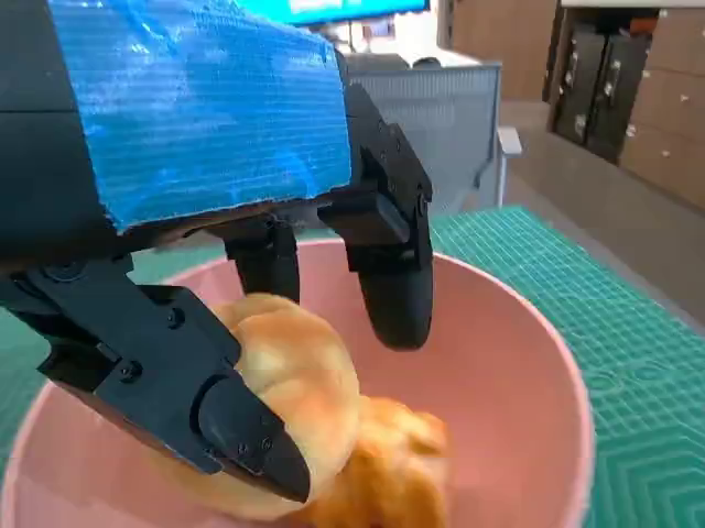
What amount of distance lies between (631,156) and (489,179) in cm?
184.7

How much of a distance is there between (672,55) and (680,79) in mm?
138

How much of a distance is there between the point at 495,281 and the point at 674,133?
95.92 inches

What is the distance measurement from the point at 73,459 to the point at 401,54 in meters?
1.35

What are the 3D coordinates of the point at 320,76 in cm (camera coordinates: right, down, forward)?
(-0.6, -3.7, 8.3)

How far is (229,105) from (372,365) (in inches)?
8.11

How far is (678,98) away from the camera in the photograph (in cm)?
201.2

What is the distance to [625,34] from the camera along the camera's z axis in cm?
238.8

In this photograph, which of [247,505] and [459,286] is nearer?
[247,505]

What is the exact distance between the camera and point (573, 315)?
0.32 m

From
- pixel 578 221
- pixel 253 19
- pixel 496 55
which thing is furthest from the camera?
pixel 496 55

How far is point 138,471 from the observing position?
0.17 m

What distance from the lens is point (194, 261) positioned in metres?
0.43

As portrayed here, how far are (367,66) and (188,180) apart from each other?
1101 millimetres

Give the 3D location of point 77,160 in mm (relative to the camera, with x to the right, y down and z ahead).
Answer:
(-33, -13, 52)

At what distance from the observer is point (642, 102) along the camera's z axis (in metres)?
2.23

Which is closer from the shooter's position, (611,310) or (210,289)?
(210,289)

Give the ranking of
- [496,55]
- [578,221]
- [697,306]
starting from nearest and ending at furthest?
[697,306] → [578,221] → [496,55]

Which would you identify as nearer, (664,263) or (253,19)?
(253,19)

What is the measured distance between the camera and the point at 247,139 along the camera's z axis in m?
0.07

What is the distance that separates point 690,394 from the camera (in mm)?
253

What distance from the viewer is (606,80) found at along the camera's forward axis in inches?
99.77

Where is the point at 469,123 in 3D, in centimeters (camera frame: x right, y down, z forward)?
(25.0, -30.2, 90.9)
